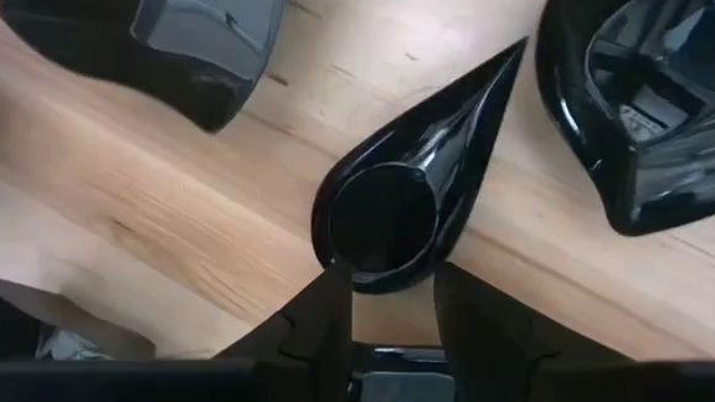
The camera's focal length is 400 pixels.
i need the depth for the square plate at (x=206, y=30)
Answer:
Somewhere near 14.9 cm.
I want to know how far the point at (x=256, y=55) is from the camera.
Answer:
Close to 14.7 cm.
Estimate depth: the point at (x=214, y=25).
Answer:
14.9 cm from the camera.
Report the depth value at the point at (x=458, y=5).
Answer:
It's roughly 13.8 cm from the lens.
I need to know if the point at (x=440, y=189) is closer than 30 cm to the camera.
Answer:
yep
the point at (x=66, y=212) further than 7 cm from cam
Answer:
yep
